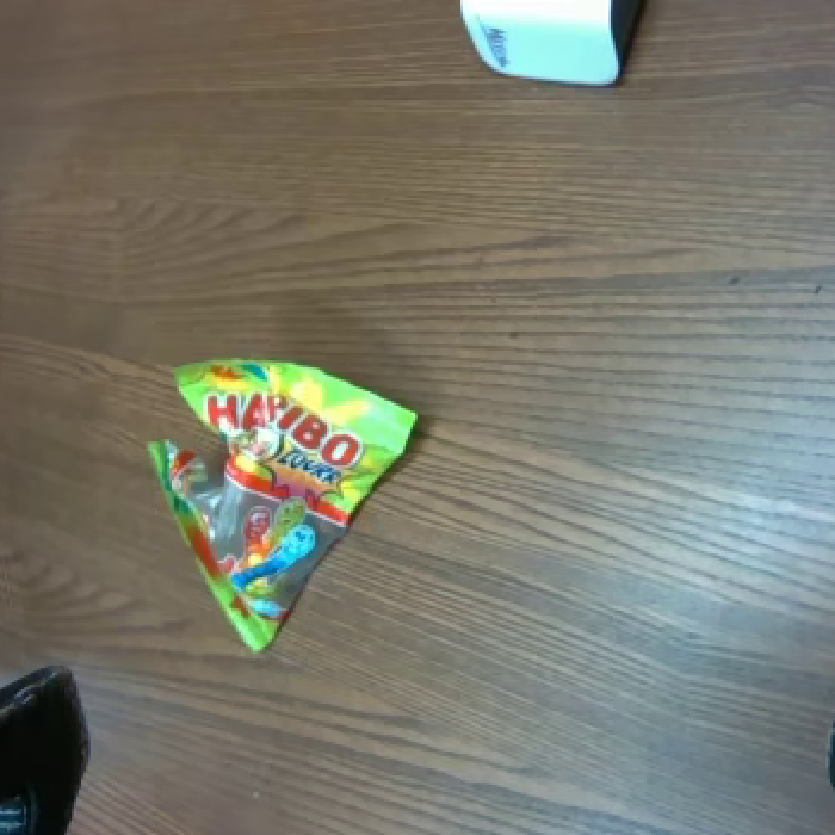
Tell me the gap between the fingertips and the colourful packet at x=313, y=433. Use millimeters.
345 mm

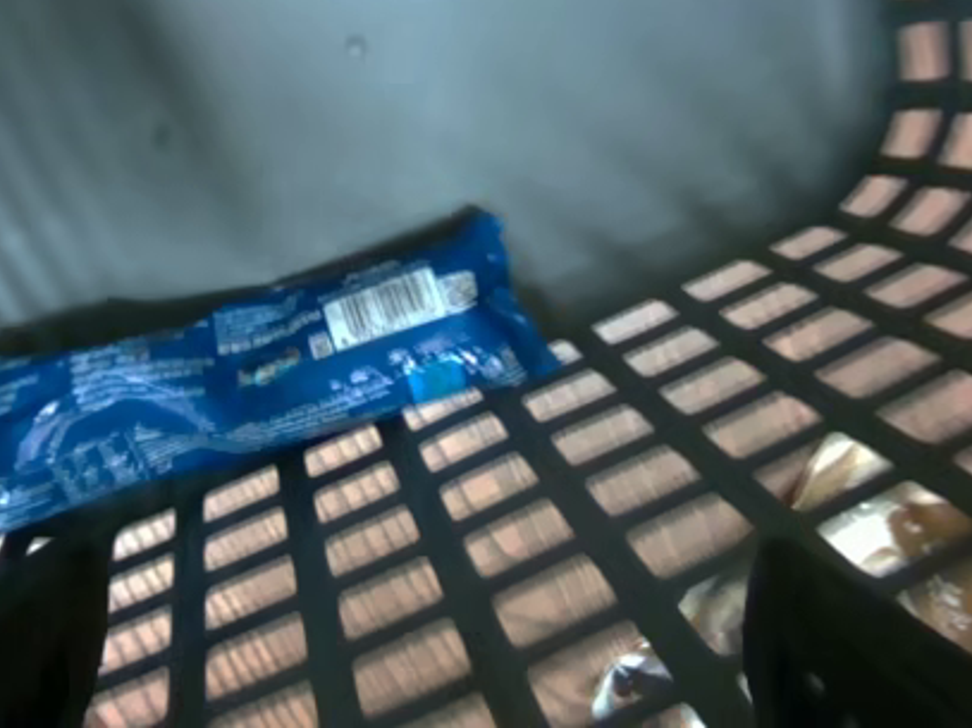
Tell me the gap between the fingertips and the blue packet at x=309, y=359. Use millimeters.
152 mm

